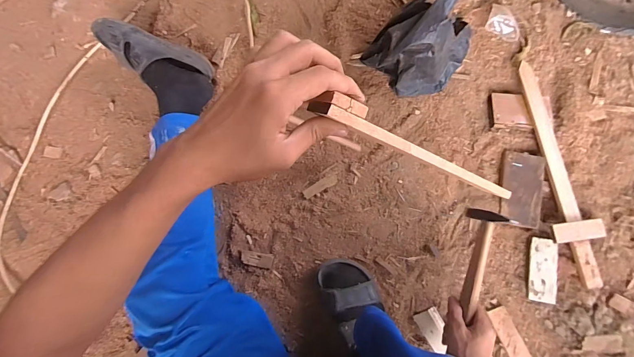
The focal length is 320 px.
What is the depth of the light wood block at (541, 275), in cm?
63.3
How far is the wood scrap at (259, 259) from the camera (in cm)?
67.4
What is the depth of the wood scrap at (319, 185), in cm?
68.8
